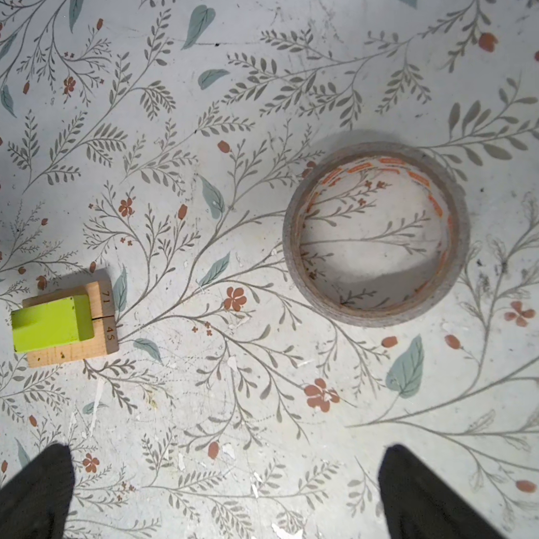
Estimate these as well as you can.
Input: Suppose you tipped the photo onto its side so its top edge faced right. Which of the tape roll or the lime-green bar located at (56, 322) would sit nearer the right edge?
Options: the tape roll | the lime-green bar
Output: the tape roll
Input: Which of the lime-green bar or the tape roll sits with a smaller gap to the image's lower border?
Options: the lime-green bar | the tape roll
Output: the lime-green bar
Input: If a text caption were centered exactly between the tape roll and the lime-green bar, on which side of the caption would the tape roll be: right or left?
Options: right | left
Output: right
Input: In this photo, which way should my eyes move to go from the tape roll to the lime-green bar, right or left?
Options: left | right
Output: left
